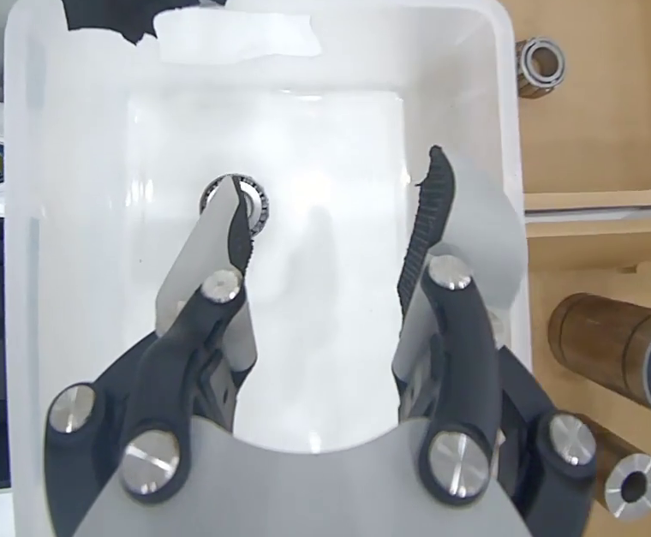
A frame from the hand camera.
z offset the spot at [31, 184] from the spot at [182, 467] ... 7.8 centimeters
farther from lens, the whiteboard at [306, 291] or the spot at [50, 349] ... whiteboard not visible
